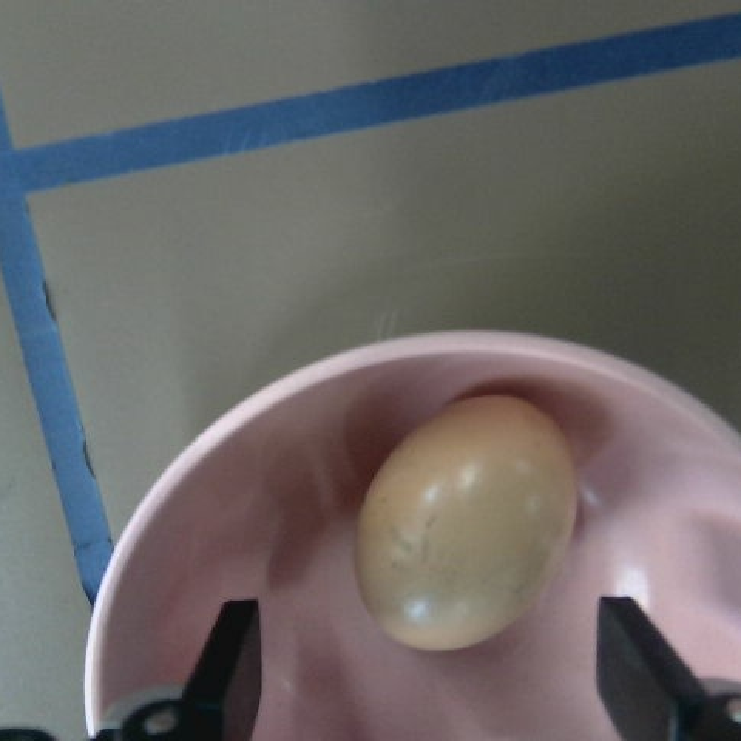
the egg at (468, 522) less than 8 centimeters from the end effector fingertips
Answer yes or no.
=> yes
